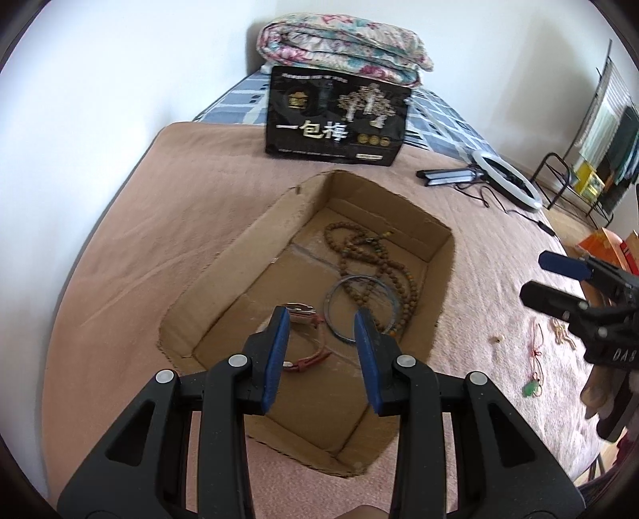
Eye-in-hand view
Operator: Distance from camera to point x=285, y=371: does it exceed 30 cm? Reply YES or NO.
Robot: NO.
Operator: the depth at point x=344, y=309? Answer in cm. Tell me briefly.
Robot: The z-distance from the camera to point x=344, y=309 is 23.6 cm.
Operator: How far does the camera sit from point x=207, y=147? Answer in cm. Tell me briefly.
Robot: The distance from the camera to point x=207, y=147 is 38.0 cm.
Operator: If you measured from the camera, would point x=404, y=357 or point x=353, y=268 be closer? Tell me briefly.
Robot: Checking point x=404, y=357 against point x=353, y=268, the one with less depth is point x=404, y=357.
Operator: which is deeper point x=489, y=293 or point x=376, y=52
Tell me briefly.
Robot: Given point x=489, y=293 and point x=376, y=52, the farther one from the lens is point x=376, y=52.
